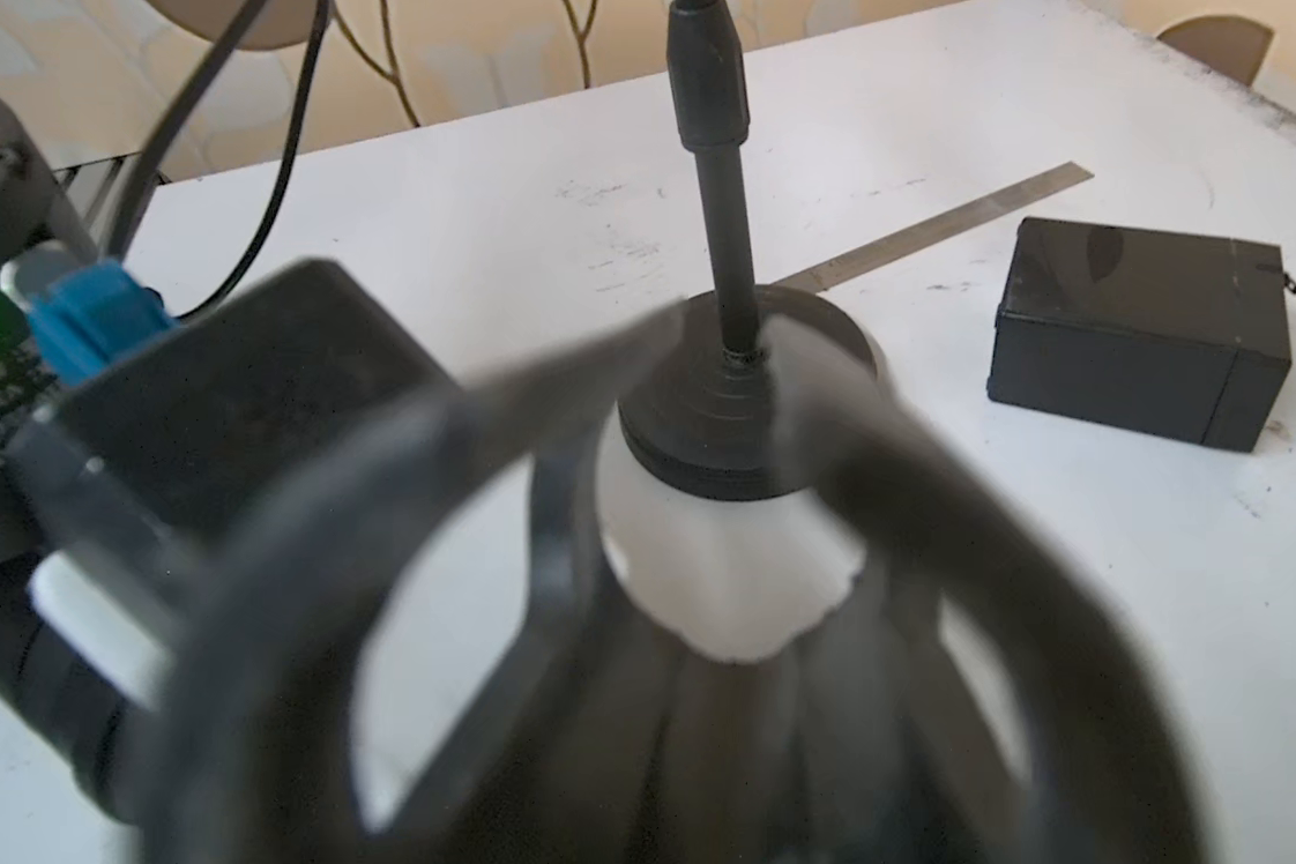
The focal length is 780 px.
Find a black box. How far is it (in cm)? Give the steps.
Pixel: (1137, 321)
Edges: (1130, 429), (1160, 231)
Apparent span = sqrt((1160 - 1130)^2 + (429 - 231)^2) = 200 px
True span ≈ 7.8 cm
Depth = focal length * true span / apparent span = 780 * 7.8 / 200 = 30.4 cm
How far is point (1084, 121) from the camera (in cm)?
48.3
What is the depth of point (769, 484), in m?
0.302
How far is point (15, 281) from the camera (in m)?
0.126
